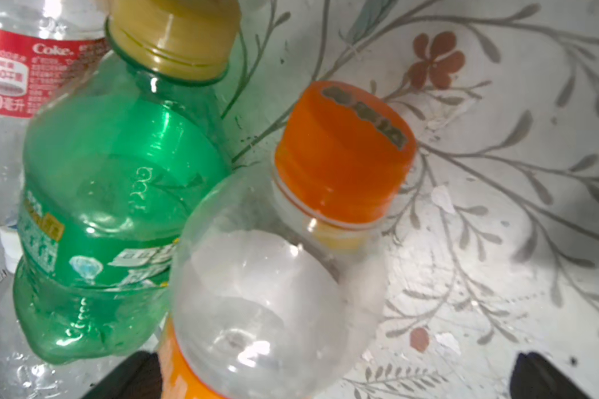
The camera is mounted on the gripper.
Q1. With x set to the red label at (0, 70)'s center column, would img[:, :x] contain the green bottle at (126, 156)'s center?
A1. no

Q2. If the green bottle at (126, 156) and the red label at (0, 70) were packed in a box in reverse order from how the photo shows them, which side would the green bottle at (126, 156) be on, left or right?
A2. left

